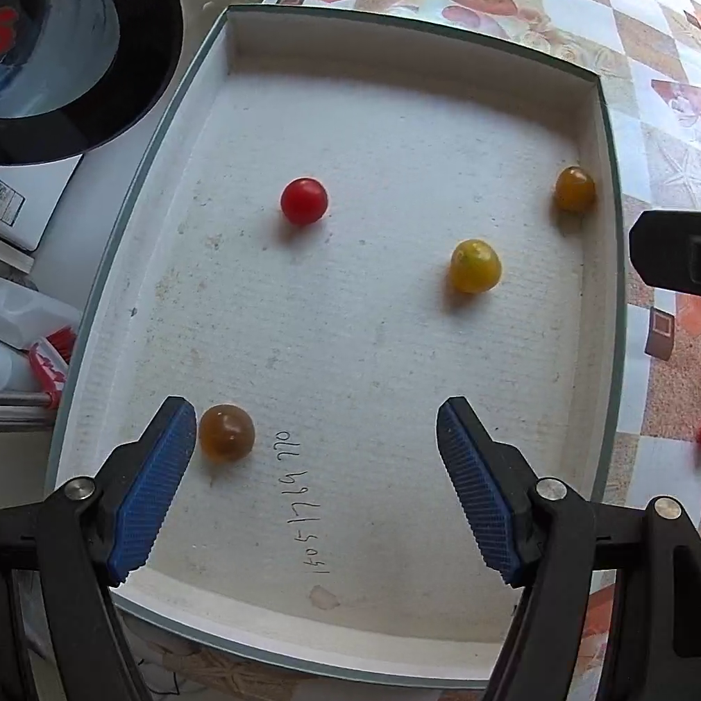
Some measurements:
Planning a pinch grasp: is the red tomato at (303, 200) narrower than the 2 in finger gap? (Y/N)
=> Y
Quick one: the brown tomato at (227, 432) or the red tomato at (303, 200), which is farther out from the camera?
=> The red tomato is farther.
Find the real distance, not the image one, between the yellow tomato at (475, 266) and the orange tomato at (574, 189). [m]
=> Best guess: 0.071 m.
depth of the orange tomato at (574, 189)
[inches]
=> Looks like 6.7 in.
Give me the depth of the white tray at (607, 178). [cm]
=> 16.0 cm or so.
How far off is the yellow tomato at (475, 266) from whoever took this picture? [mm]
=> I'd say 160 mm.
